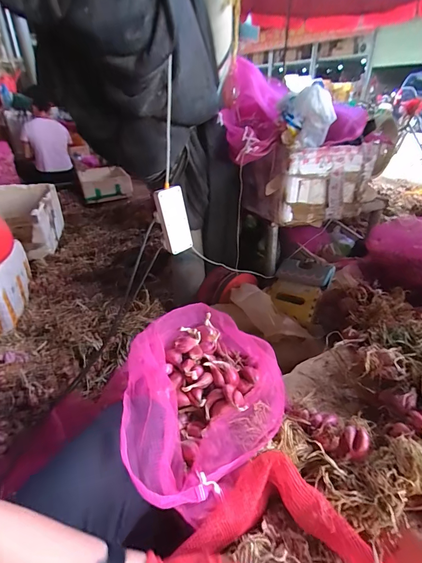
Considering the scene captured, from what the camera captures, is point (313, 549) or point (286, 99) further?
point (286, 99)

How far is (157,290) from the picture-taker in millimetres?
1592

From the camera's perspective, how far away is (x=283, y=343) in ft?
3.676

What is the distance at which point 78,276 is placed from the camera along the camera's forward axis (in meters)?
1.866

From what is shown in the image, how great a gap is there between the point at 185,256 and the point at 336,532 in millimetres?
978

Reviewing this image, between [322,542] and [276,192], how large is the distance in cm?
89.1

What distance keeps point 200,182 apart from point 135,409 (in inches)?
33.08

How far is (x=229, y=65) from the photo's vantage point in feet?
3.677

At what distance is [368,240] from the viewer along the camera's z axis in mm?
1388

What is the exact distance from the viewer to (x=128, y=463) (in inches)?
16.37

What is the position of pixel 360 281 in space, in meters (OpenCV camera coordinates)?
(0.525, -0.001, 1.115)

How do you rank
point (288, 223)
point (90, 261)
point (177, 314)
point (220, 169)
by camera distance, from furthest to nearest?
point (90, 261) → point (220, 169) → point (288, 223) → point (177, 314)

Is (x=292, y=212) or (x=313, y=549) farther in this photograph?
(x=292, y=212)

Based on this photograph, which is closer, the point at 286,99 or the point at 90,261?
the point at 286,99

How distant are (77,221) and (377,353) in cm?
241.2

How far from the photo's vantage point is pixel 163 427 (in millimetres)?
457

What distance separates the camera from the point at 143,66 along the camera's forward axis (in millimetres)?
766

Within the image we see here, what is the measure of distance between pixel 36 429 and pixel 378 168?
1.621 metres

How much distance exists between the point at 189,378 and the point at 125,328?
2.119 ft

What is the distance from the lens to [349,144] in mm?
1060

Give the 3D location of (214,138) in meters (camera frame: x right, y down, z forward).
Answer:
(0.012, -0.483, 1.073)

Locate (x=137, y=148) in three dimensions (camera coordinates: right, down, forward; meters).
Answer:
(-0.213, -0.382, 0.916)

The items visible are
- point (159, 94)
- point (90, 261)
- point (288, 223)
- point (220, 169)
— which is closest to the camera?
point (159, 94)
